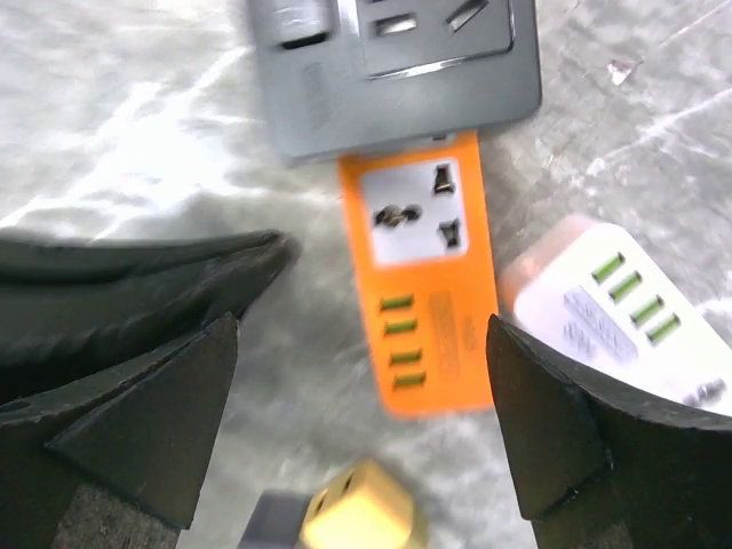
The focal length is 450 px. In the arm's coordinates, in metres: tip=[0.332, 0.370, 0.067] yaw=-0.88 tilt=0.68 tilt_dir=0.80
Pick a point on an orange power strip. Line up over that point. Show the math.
Orange power strip: pixel (418, 286)
Spot straight below the gripper: (365, 311)
Gap right in the image ≈ 0.020 m
Gap up in the image ≈ 0.010 m
Image right, in the arm's axes = (cos(yaw), sin(yaw)) = (cos(-0.88), sin(-0.88)) = (0.637, -0.771)
Image up, in the arm's axes = (-sin(yaw), cos(yaw)) = (0.771, 0.637)
Move = gap right × image right + gap up × image up = 0.020 × (0.637, -0.771) + 0.010 × (0.771, 0.637) = (0.020, -0.009) m
Goal = tip + move = (0.332, 0.370) + (0.020, -0.009) = (0.352, 0.361) m
Distance to move = √(0.020² + (-0.009)²) = 0.022 m
Already lined up (within 0.02 m)? 0.022 ≥ 0.02, so no
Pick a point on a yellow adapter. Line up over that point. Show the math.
Yellow adapter: pixel (360, 515)
Spot straight below the gripper: (365, 311)
Gap right in the image ≈ -0.004 m
Gap up in the image ≈ -0.096 m
Image right, in the arm's axes = (cos(yaw), sin(yaw)) = (cos(-0.88), sin(-0.88)) = (0.637, -0.771)
Image up, in the arm's axes = (-sin(yaw), cos(yaw)) = (0.771, 0.637)
Move = gap right × image right + gap up × image up = -0.004 × (0.637, -0.771) + (-0.096) × (0.771, 0.637) = (-0.077, -0.058) m
Goal = tip + move = (0.332, 0.370) + (-0.077, -0.058) = (0.255, 0.312) m
Distance to move = √((-0.077)² + (-0.058)²) = 0.096 m
Already lined up (within 0.02 m)? 0.096 ≥ 0.02, so no
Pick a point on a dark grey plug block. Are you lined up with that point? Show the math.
Dark grey plug block: pixel (389, 69)
Spot straight below the gripper: (365, 311)
Gap right in the image ≈ 0.013 m
Gap up in the image ≈ 0.069 m
Image right, in the arm's axes = (cos(yaw), sin(yaw)) = (cos(-0.88), sin(-0.88)) = (0.637, -0.771)
Image up, in the arm's axes = (-sin(yaw), cos(yaw)) = (0.771, 0.637)
Move = gap right × image right + gap up × image up = 0.013 × (0.637, -0.771) + 0.069 × (0.771, 0.637) = (0.061, 0.034) m
Goal = tip + move = (0.332, 0.370) + (0.061, 0.034) = (0.393, 0.404) m
Distance to move = √(0.061² + 0.034²) = 0.070 m
Lined up (within 0.02 m)? 0.070 ≥ 0.02, so no
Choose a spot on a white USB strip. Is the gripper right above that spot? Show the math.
White USB strip: pixel (629, 309)
Spot straight below the gripper: (365, 311)
Gap right in the image ≈ 0.095 m
Gap up in the image ≈ 0.002 m
Image right, in the arm's axes = (cos(yaw), sin(yaw)) = (cos(-0.88), sin(-0.88)) = (0.637, -0.771)
Image up, in the arm's axes = (-sin(yaw), cos(yaw)) = (0.771, 0.637)
Move = gap right × image right + gap up × image up = 0.095 × (0.637, -0.771) + 0.002 × (0.771, 0.637) = (0.062, -0.072) m
Goal = tip + move = (0.332, 0.370) + (0.062, -0.072) = (0.394, 0.298) m
Distance to move = √(0.062² + (-0.072)²) = 0.095 m
Lined up (within 0.02 m)? 0.095 ≥ 0.02, so no
